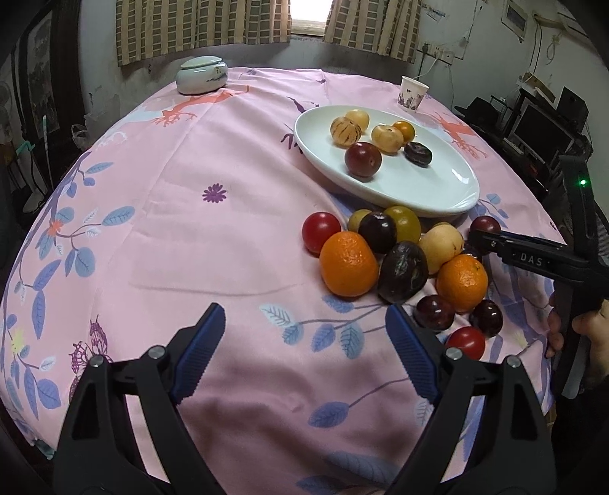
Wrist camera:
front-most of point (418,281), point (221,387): point (221,387)
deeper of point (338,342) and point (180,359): point (338,342)
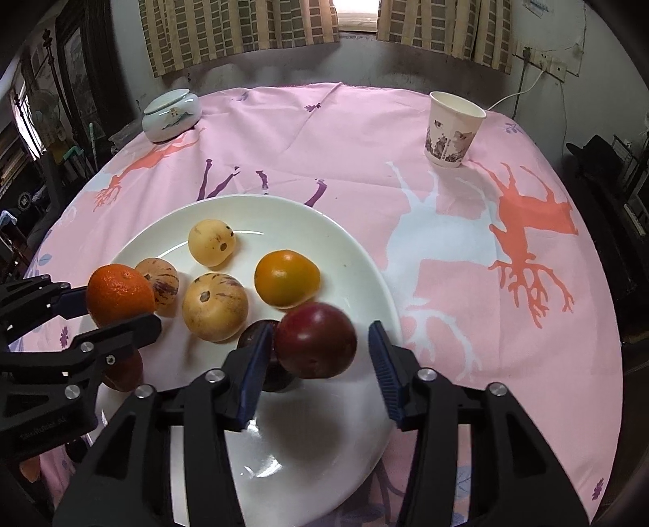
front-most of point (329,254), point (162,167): point (329,254)
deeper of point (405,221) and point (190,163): point (190,163)
